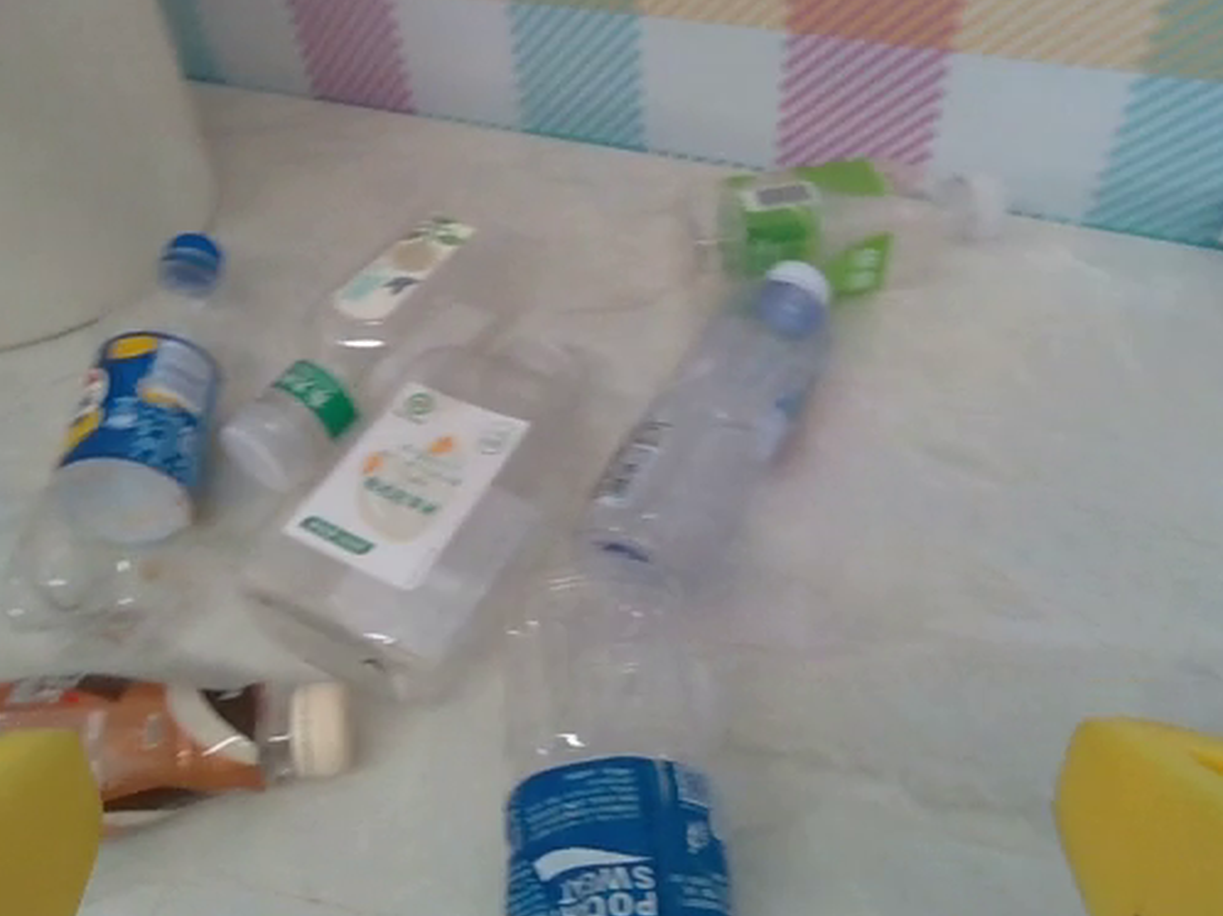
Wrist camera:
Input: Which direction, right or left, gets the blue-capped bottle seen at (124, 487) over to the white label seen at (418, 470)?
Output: right
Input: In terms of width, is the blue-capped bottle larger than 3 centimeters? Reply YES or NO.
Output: YES
